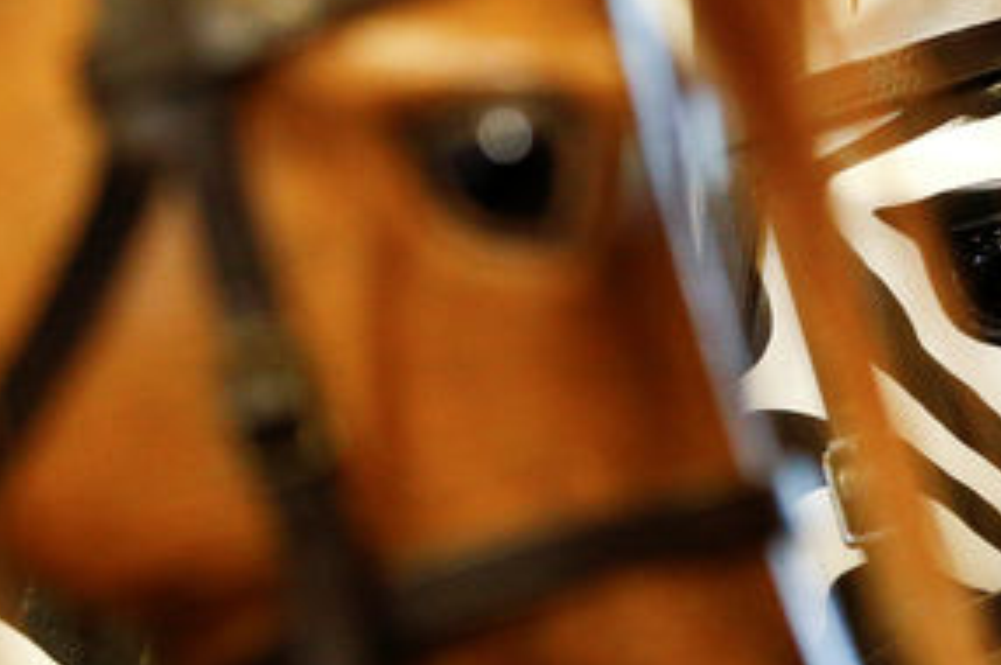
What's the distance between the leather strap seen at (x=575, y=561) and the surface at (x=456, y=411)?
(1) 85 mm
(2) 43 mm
(2)
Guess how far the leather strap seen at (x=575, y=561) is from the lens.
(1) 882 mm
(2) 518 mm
(1)
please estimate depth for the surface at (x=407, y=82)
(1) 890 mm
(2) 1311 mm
(1)
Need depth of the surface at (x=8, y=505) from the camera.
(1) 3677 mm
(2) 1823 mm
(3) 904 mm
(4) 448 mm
(3)
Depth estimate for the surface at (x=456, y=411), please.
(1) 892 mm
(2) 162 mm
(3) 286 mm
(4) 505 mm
(1)
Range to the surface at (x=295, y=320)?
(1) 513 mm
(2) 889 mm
(2)
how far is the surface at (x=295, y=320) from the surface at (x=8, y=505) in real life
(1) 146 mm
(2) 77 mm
(2)
